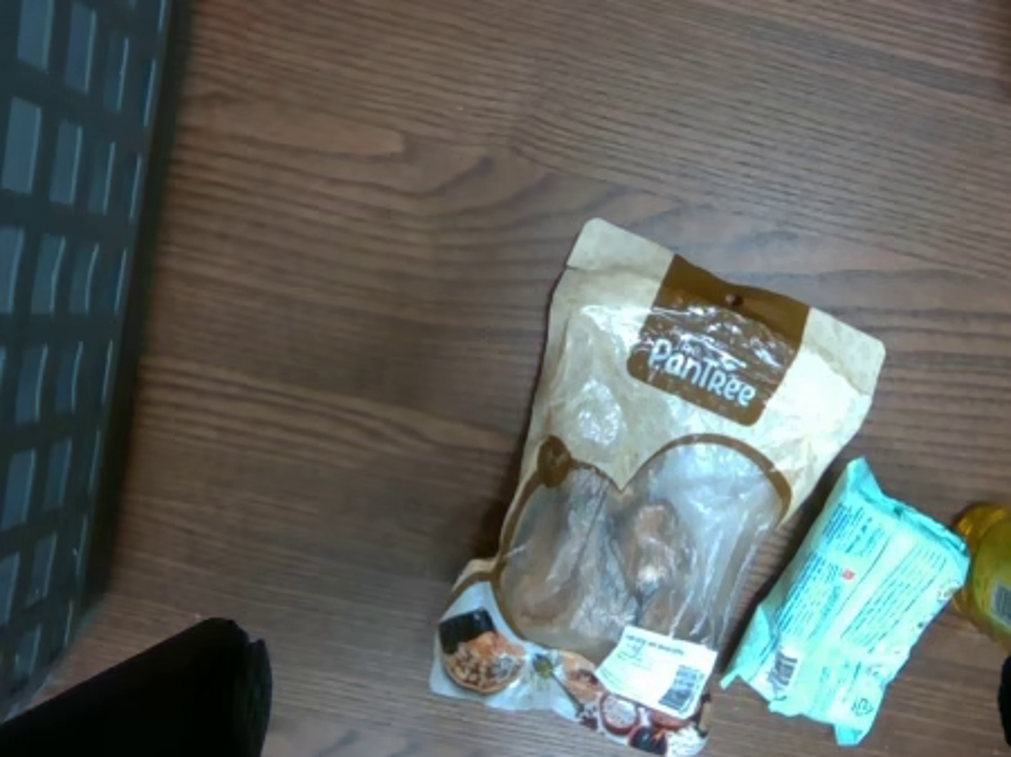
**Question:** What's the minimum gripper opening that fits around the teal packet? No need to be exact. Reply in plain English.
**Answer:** Best guess: 0.07 meters.

